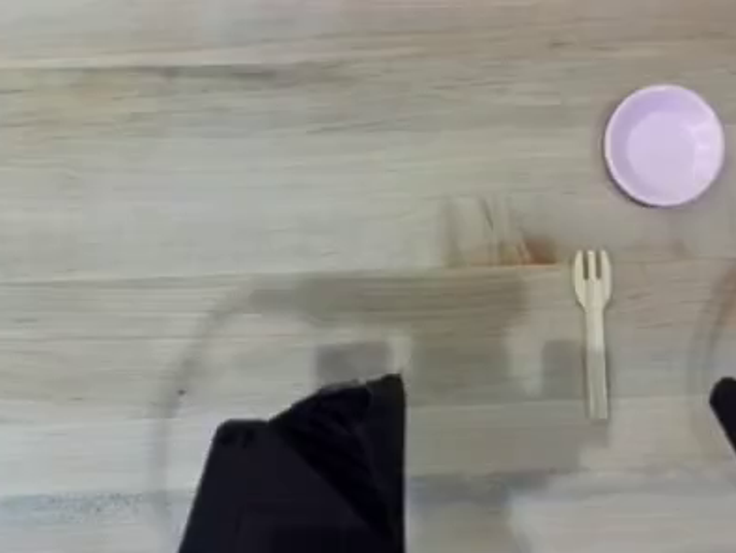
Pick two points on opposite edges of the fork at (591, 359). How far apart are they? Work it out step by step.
Physical span ~ 11.2 cm
Endpoints: (591, 251), (591, 419)
Span in the image = 419 - 251 = 168 px
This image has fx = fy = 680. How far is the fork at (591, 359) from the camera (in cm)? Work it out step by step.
Depth = focal length * physical span / span in the image = 680 * 11.2 / 168 = 45.3 cm
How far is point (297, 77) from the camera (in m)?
0.444
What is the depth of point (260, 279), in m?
0.443
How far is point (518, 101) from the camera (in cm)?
45.1
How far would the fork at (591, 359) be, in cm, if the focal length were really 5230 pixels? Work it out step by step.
Depth = focal length * physical span / span in the image = 5230 * 11.2 / 168 = 348.7 cm
